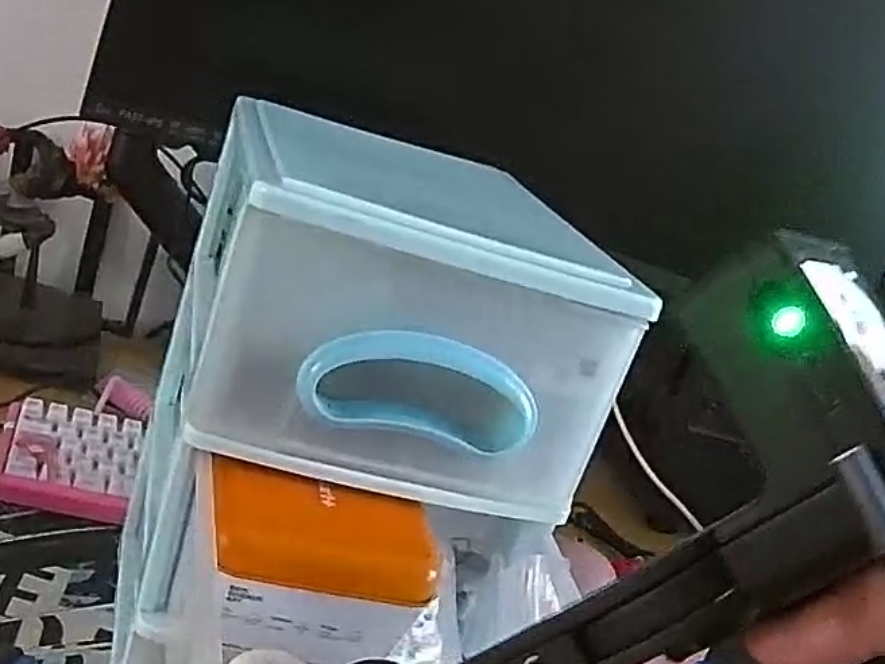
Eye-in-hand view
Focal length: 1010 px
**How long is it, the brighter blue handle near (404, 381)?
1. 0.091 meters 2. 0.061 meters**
1.

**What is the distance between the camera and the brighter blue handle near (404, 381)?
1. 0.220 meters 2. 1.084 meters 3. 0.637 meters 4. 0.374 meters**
4.

